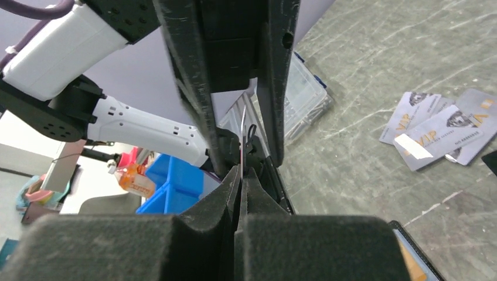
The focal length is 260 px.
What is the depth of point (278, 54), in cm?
16.1
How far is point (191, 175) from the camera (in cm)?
71.0
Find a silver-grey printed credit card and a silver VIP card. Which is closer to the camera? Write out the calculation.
Silver-grey printed credit card: pixel (416, 105), depth ~ 36.1 cm
Silver VIP card: pixel (448, 131), depth ~ 31.5 cm
Depths: 31.5 < 36.1
Closer to the camera: silver VIP card
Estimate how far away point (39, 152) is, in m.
2.507
